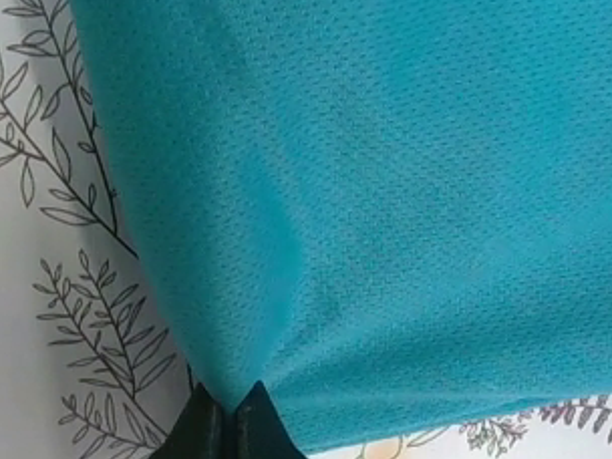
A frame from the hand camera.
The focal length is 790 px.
Checking: how far is the point at (x=145, y=319) from the point at (x=343, y=403)? Answer in m. Roughly is fine. Just the number. 0.04
Straight-line distance, the point at (x=421, y=123) to the point at (x=534, y=107)? Answer in m. Roughly is fine. Just the number. 0.02
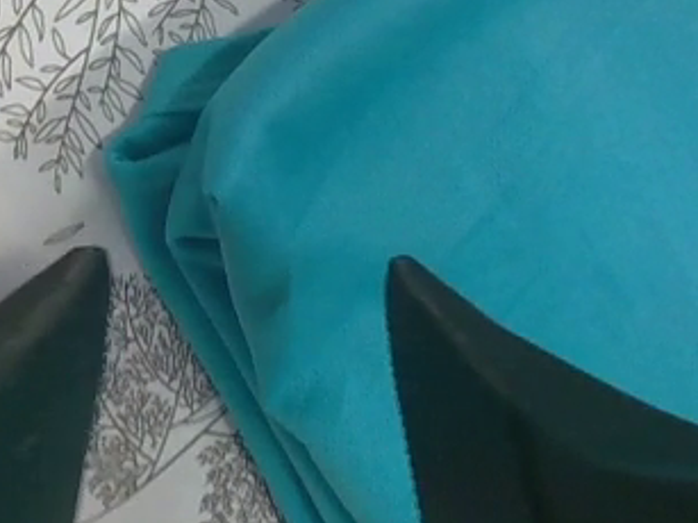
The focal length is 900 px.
Checking: how far is the point at (x=642, y=101) from the point at (x=519, y=421)? Answer in m. Roughly is fine. Just the number. 0.18
Straight-line distance, the point at (x=521, y=226) to the point at (x=5, y=280)? Answer in m. Roughly is fine. Just the number. 0.12
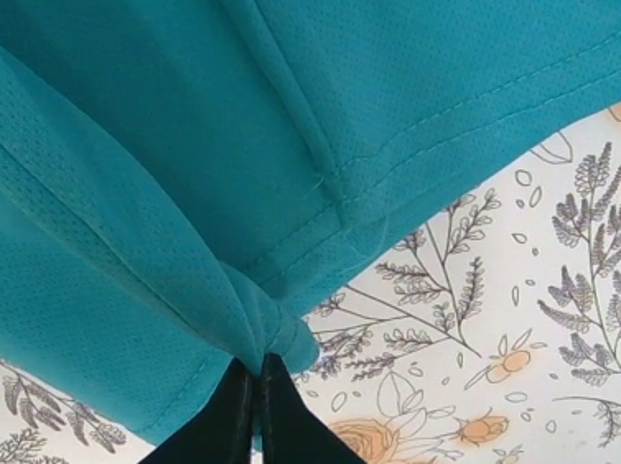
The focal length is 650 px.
Checking: how far is the point at (x=481, y=171) from the point at (x=438, y=339)? Answer in m. Roughly is fine. Just the number. 0.07
Straight-line distance, the point at (x=453, y=211) to the point at (x=605, y=116)? Answer in m. Roughly is fine. Just the number. 0.05
